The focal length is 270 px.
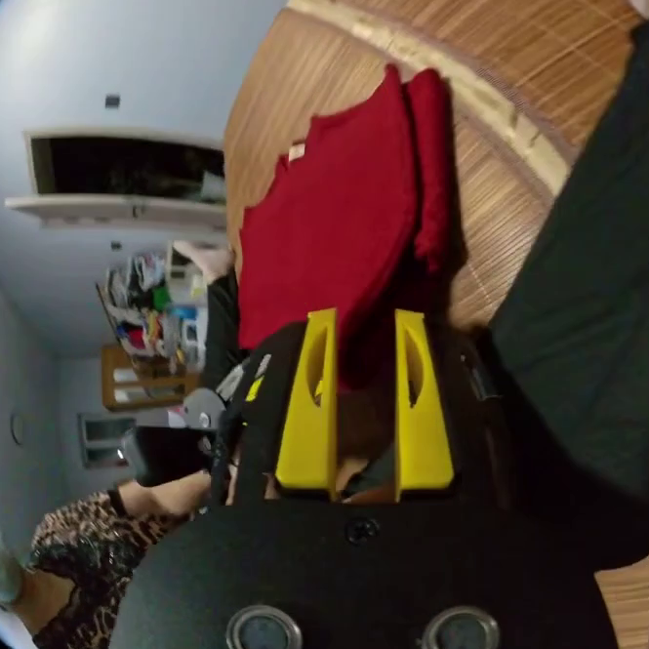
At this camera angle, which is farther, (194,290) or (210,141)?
(194,290)

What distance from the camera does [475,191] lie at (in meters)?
0.192

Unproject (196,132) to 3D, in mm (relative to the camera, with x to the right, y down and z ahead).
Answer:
(-1012, -1407, 1641)

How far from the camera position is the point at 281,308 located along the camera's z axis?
1.548ft

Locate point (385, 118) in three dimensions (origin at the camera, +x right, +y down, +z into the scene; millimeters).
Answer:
(58, -223, 239)

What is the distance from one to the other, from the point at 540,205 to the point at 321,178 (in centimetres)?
30.2

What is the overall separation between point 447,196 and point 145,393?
17.174 feet

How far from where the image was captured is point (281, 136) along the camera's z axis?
1.843ft

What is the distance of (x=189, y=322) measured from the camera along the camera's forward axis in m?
2.714

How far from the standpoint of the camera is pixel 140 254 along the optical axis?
2569 millimetres

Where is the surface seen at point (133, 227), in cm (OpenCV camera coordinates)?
(-193.7, -93.1, 228.0)

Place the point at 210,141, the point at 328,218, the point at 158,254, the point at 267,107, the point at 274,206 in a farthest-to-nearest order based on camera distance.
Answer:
the point at 158,254, the point at 210,141, the point at 267,107, the point at 274,206, the point at 328,218

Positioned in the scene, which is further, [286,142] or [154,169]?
[154,169]

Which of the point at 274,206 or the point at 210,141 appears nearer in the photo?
the point at 274,206

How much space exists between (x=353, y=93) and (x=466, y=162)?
26.4cm

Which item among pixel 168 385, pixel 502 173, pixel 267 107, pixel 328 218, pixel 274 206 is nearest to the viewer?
pixel 502 173

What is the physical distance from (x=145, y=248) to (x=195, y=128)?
1458 millimetres

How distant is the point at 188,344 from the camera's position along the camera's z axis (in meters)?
2.647

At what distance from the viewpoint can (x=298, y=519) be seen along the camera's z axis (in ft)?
0.158

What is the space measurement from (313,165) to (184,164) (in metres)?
3.738

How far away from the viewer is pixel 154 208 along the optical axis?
1.657m

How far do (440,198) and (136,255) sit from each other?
327.0 centimetres

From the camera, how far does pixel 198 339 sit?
105.00 inches
